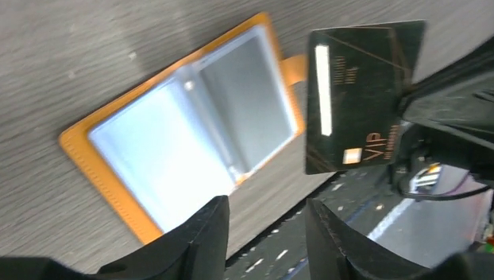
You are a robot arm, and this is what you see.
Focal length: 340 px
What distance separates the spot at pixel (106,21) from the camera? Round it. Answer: Maybe 19 centimeters.
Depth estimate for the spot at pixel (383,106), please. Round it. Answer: Around 17 centimeters.
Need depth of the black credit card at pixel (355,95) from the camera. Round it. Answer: Maybe 16 centimeters.
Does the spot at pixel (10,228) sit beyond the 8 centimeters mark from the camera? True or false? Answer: true
